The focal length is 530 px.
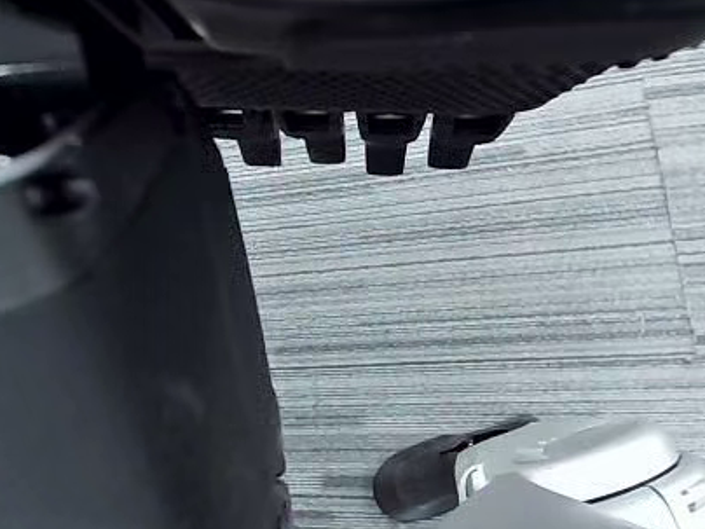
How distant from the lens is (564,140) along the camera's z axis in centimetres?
61.9

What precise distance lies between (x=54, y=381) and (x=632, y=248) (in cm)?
62.2

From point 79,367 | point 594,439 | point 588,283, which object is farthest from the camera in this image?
point 588,283

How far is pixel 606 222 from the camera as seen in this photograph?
587mm

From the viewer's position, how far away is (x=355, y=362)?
2.039 feet

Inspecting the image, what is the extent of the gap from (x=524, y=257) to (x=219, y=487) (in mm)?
578

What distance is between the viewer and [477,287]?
0.606 meters

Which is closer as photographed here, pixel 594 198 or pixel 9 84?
pixel 9 84

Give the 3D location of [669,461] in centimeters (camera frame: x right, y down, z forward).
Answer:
(18.1, 11.2, 30.9)

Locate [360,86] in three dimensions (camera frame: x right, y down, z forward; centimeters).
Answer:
(0.1, -2.2, 6.5)

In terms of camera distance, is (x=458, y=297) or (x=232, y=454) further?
(x=458, y=297)

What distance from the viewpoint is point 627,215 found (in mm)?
583

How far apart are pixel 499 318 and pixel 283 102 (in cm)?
55.8

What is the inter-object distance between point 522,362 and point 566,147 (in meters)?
0.256

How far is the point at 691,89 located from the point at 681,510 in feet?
1.625

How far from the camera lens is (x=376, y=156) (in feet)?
0.391

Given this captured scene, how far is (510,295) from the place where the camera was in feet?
1.951

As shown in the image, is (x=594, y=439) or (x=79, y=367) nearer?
(x=79, y=367)

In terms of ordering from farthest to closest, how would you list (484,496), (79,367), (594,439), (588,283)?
(588,283)
(594,439)
(484,496)
(79,367)

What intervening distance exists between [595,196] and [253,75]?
610 mm

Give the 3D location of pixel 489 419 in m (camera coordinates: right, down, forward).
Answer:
(0.145, 0.164, 0.572)

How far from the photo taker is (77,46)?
1.86 inches

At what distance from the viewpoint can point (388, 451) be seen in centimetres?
59.1
